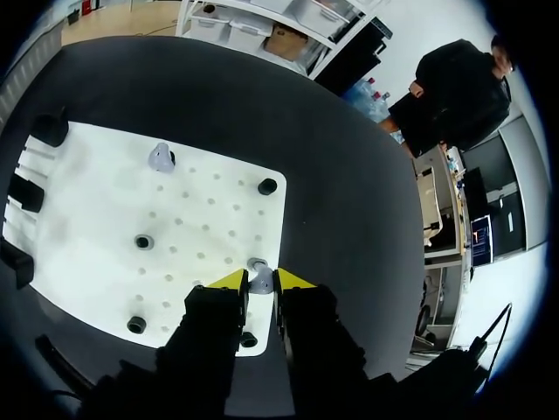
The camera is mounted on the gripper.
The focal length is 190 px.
What's the distance to the board at <218, 206> from the camera position in millimetres? Roughly is fine. Leave out the unit.
131

the earbud at <260, 278> further than 53mm from cam
Answer yes or no.
yes

Depth to pixel <261, 66>, please. [millimetres] Roughly is fine. Leave out the unit.
203

Depth estimate for pixel <117, 195>, please. [millimetres] Roughly is fine. Leave out the unit.
100

how far between pixel <368, 173> and the earbud at <260, 278>
[millimetres] Roughly is fine. Leave out the unit.
218

Distance of pixel <198, 299> from the lens in millimetres? Roughly is fine. Leave out the unit.
73

How distant is the board at <218, 206> from pixel <117, 195> in millimetres? Roughly is fine. Leave out the unit.
79

Depth of pixel <337, 200> from the viewer in millimetres? Roughly is fine. Leave out the unit.
192

